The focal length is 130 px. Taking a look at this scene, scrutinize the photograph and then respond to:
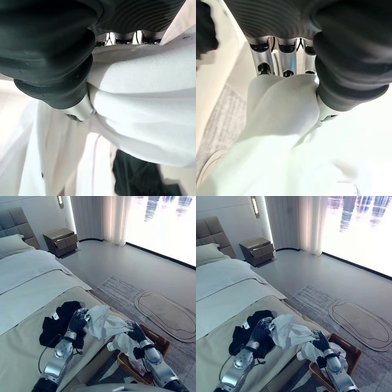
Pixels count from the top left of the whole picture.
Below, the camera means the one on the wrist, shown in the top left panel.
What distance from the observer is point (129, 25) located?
3.03 inches

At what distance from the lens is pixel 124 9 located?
0.217ft

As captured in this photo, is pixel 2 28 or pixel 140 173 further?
pixel 140 173

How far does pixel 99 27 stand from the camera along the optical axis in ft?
0.250

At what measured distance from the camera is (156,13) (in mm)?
68

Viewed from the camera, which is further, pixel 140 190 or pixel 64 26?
pixel 140 190

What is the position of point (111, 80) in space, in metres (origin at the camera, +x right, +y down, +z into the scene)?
(0.008, -0.010, 0.076)

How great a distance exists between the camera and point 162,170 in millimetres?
369

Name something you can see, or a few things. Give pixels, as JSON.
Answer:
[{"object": "white garment", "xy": [162, 106]}]

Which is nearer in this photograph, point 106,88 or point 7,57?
point 7,57

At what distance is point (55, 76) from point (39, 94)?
0.054 feet

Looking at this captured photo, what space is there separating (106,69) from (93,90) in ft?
0.051

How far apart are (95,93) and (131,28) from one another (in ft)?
0.149

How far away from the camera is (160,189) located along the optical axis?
34.8 centimetres

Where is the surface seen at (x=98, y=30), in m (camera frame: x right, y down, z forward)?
(0.001, -0.042, 0.082)

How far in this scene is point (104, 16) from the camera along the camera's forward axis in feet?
0.223

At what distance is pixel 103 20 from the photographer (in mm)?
71
